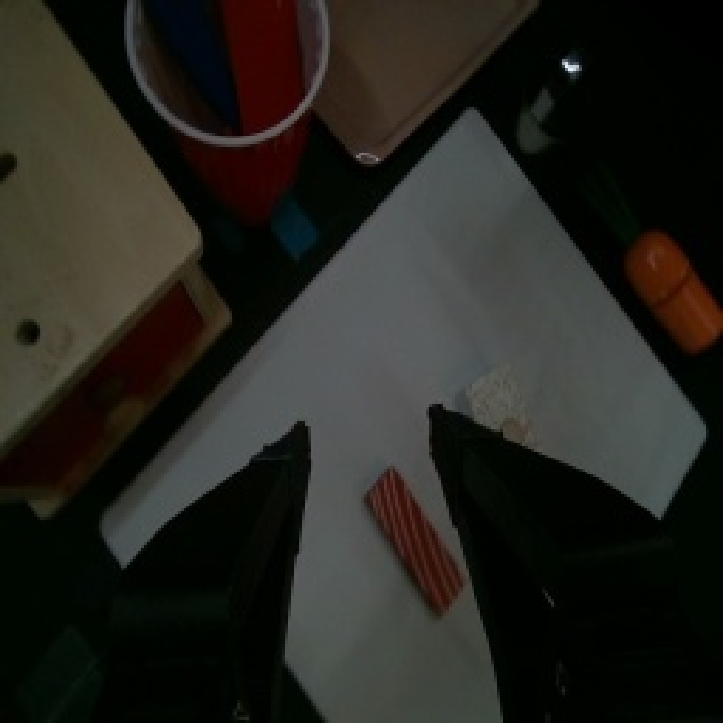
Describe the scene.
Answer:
A dark gripper with two open fingers is above a white board in dim light. On the board are a red block with pale stripes and a small whitish, rough-textured piece. Around it are a wooden box with a drawer, a container holding red and blue items, a brownish tray and an orange toy carrot with a green top.
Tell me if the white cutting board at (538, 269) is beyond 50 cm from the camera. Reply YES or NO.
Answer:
NO
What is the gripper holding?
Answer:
Nothing; its fingers are open
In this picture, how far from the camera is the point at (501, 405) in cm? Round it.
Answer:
33 cm
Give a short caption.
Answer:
Robot gripper over a white board with toy food
